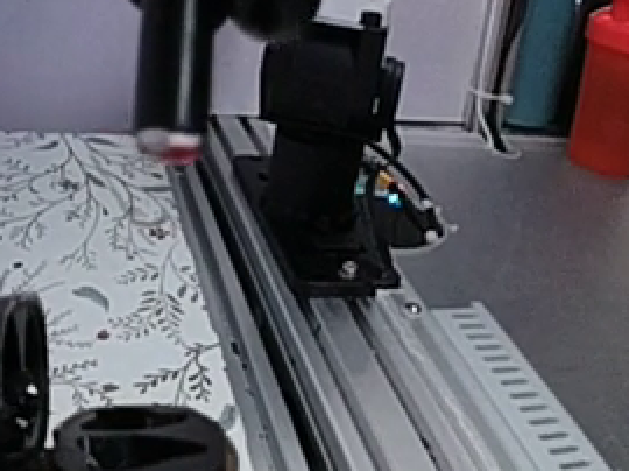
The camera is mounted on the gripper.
Measured from the camera, the point at <602, 234> is 62.2 centimeters away.
The camera's distance to the point at <432, 136> comes out to 77.6 centimeters.
The camera is separated from the point at <567, 159> by 77.5 centimeters.
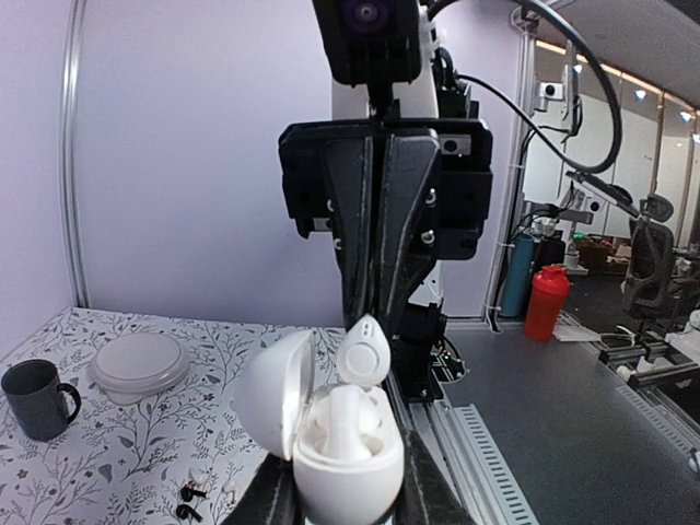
Measured from the camera, the point at <503, 399> is 56.9 centimeters away.
The camera's distance to the point at <625, 238> comes out to 374.7 centimeters.
The camera is separated from the point at <115, 263> by 77.2 centimeters.
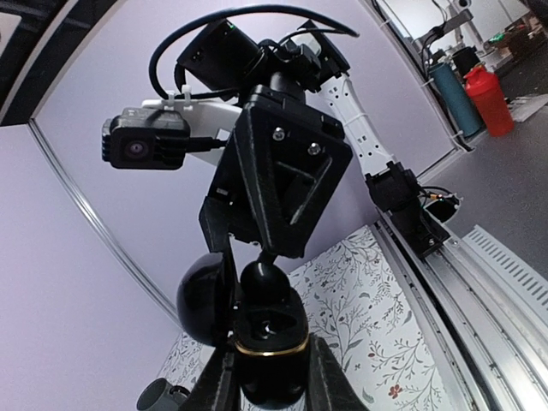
Measured from the camera, the point at <47, 287> is 59.1 centimeters away.
The camera's distance to the point at <522, 132> comes out to 48.9 centimeters.
The camera is separated from the point at <501, 142> by 53.2 centimeters.
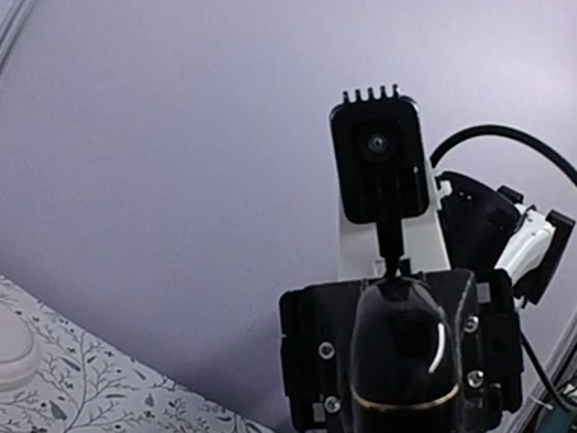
Measured from the camera, the point at <509, 49> is 69.7 centimeters away.
The camera's distance to the point at <461, 221> comes out to 27.6 centimeters.
The camera is separated from the point at <149, 41> by 74.0 centimeters.
